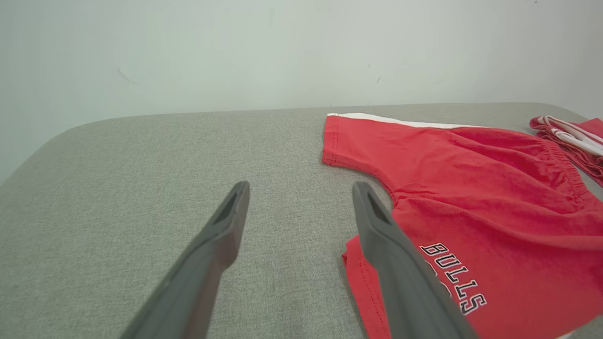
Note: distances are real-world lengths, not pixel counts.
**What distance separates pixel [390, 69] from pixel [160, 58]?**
Approximately 20.2 in

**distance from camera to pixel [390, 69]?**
Approximately 24.6 in

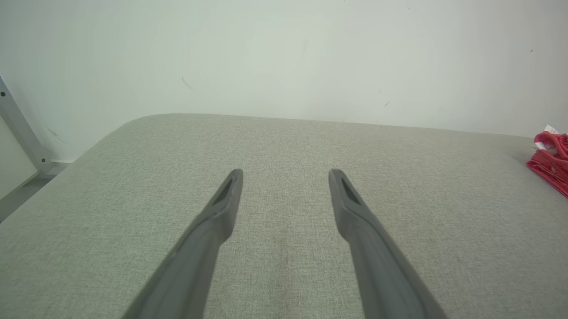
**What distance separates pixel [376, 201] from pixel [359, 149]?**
Approximately 4.6 in

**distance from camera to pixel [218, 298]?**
Approximately 6.7 in

